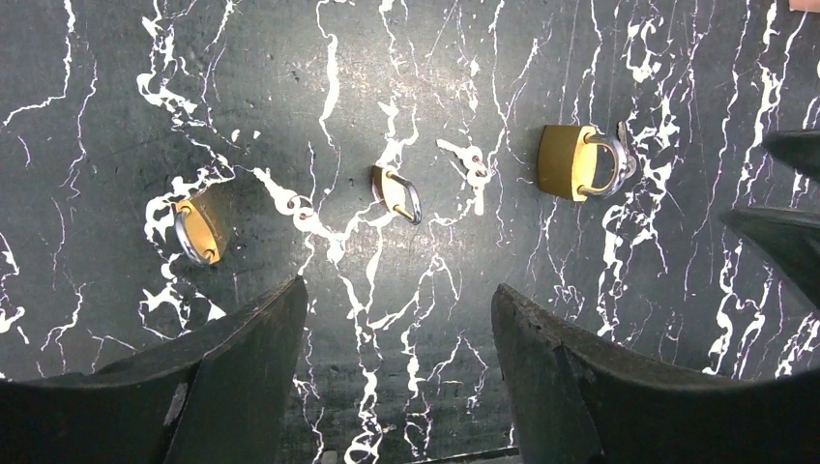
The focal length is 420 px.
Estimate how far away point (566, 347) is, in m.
0.08
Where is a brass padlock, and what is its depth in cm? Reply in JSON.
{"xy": [568, 150], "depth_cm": 26.7}
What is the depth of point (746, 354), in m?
0.42
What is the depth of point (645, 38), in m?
0.30
